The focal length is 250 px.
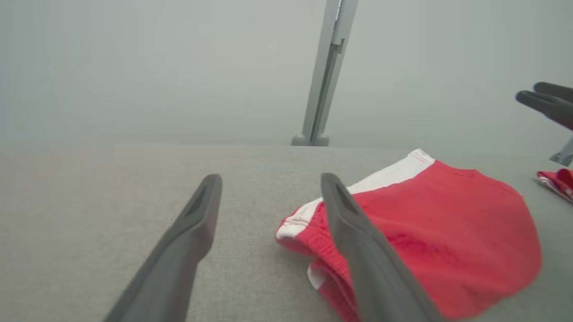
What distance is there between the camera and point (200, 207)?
82 mm

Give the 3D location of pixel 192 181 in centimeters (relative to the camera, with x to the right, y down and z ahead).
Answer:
(-11.0, 2.4, 28.9)

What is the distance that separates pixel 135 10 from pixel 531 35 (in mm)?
1009

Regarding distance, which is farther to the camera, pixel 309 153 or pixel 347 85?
pixel 347 85

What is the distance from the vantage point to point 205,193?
8.8 cm

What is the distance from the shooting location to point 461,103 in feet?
2.527

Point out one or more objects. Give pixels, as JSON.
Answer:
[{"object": "garment", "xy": [435, 233]}]

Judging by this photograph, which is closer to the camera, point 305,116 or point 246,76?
point 246,76

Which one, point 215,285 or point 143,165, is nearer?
point 215,285

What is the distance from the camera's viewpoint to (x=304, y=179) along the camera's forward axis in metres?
0.320

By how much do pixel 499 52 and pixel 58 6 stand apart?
108.7cm

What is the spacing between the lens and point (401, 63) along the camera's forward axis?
2.221 ft

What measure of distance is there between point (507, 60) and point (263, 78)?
696mm

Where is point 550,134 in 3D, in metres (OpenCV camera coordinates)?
(0.949, -0.094, 0.889)

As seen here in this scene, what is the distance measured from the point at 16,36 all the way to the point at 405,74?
36.77 inches

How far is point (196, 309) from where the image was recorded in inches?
6.58

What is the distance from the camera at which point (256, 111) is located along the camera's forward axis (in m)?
0.677

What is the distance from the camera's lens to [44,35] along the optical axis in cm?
49.8
